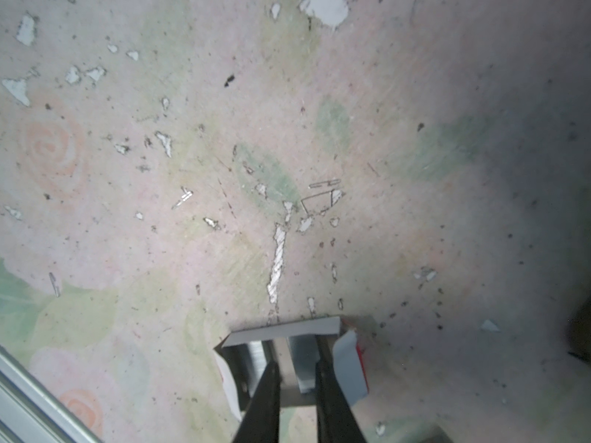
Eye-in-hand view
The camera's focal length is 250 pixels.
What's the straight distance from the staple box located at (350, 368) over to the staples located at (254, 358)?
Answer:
40 mm or so.
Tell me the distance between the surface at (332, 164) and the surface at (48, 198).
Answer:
I get 137 mm.
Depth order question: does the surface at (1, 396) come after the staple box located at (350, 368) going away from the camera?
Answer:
Yep.
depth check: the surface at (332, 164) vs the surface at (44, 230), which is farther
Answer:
the surface at (44, 230)
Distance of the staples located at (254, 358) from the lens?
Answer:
Estimated at 104 mm.
